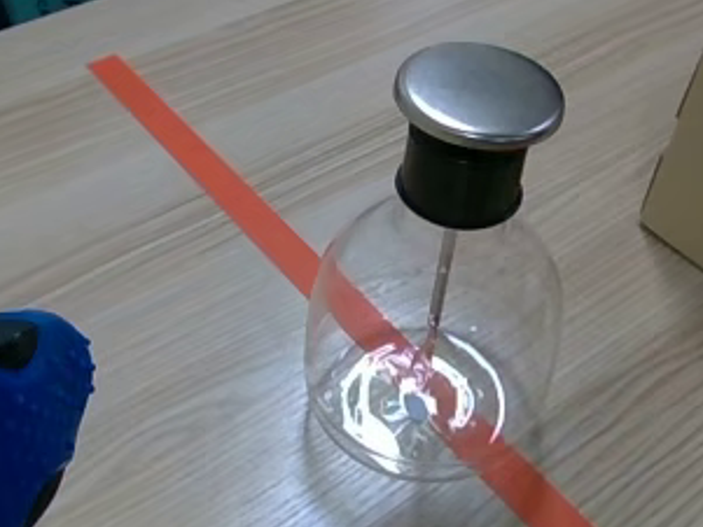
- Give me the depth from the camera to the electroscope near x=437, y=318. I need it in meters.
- About 0.302 m.
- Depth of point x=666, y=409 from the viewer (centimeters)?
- It's about 37.8 cm away.
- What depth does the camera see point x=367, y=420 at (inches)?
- Somewhere near 13.2 in.
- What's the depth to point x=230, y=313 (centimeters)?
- Depth: 40.8 cm.
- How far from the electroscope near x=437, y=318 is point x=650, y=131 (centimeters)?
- Around 26.4 cm, point to point.
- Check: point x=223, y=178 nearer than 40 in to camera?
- yes
